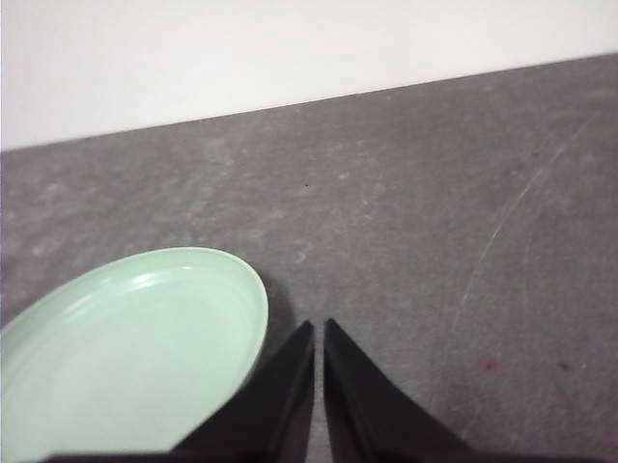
**Question:** From the camera's point of view, how much farther is the surface at 288,95 than the surface at 326,357?
Options: 16.6 cm | 8.7 cm | 59.6 cm | 31.4 cm
**Answer:** 59.6 cm

**Question:** i need the depth for the surface at 146,123
Options: 75.0 cm | 143.4 cm
**Answer:** 75.0 cm

**Question:** Need depth of the green plate seen at 126,352 from the camera.
Options: 48.7 cm | 29.7 cm | 80.0 cm
**Answer:** 29.7 cm

**Question:** How far is it from the green plate seen at 126,352 over to the surface at 326,357?
Options: 23.8 cm | 49.9 cm | 104.5 cm
**Answer:** 23.8 cm

**Question:** Which one is closer up, the surface at 125,309 or the surface at 565,339?
Options: the surface at 125,309 | the surface at 565,339
**Answer:** the surface at 565,339

**Question:** How much distance separates the camera from the surface at 178,318?
Options: 105.5 cm | 31.5 cm | 17.2 cm | 57.6 cm
**Answer:** 31.5 cm

